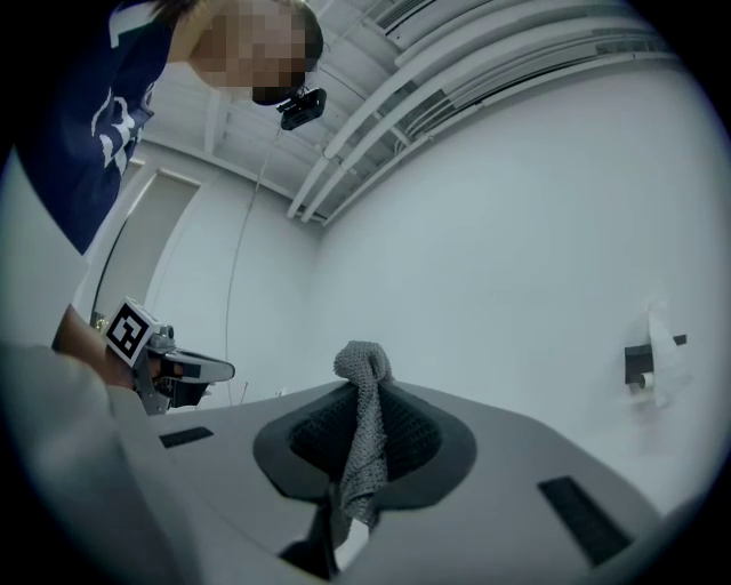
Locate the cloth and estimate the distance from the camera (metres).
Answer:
(362,431), 0.086 metres

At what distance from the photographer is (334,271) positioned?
167.3 cm

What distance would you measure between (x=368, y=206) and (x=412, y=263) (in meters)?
0.936

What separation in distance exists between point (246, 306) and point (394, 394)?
6.557 ft

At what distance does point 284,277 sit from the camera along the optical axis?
6.293ft

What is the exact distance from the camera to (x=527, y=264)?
1.645 ft

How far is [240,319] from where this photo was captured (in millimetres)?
1530

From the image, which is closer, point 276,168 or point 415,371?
point 415,371

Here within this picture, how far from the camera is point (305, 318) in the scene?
1.918m

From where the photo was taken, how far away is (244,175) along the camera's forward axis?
5.085 feet

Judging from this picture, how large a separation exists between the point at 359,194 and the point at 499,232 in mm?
1616

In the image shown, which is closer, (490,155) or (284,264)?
(490,155)

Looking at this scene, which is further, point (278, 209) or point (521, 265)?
point (278, 209)

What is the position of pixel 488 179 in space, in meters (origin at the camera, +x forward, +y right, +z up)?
(0.683, 0.598, 0.575)

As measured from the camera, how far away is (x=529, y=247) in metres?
0.502

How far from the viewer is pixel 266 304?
173.4cm

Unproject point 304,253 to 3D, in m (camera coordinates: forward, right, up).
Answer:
(2.133, -0.852, 0.522)

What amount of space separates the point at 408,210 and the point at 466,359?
0.961m
